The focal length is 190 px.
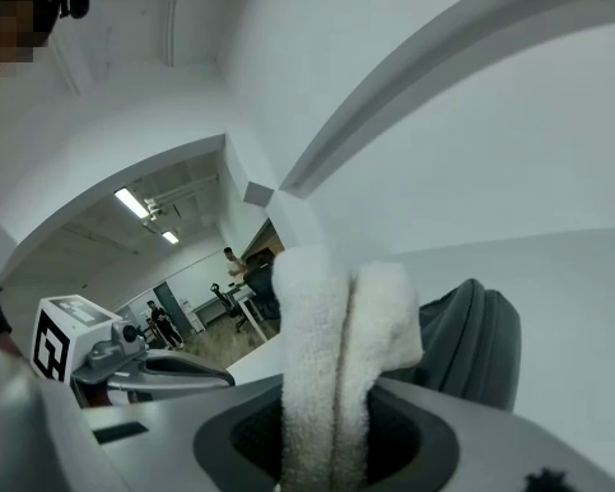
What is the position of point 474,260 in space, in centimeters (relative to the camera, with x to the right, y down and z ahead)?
(52.4, 2.8, 47.6)

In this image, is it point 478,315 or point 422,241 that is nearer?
point 478,315

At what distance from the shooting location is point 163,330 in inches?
186.12

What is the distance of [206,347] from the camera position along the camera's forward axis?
11.396 feet

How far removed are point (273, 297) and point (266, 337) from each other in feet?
2.890

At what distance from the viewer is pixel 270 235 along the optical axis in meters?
2.850

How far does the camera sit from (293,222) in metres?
1.515

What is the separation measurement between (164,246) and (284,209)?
5280 millimetres

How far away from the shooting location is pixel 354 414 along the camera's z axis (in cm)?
6.3

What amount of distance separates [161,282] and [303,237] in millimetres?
5575

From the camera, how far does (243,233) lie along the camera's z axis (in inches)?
133.43

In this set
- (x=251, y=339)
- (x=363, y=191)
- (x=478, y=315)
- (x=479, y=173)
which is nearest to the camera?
(x=478, y=315)

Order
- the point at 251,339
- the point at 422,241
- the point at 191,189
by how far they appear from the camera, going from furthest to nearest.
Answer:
the point at 191,189
the point at 251,339
the point at 422,241

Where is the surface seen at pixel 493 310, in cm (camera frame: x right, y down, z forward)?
(19.5, 6.1, 13.9)

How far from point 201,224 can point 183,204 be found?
1555 millimetres

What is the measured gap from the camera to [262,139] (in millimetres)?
1417

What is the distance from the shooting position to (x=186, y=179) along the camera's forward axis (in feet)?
11.713

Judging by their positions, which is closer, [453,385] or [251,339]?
[453,385]

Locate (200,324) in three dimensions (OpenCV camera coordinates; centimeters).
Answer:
(-321.0, 218.6, 505.6)

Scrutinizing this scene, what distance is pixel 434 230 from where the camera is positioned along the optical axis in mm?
745

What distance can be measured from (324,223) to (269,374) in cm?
116.7

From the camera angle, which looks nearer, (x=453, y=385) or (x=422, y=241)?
(x=453, y=385)

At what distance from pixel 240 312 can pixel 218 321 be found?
2.298 metres
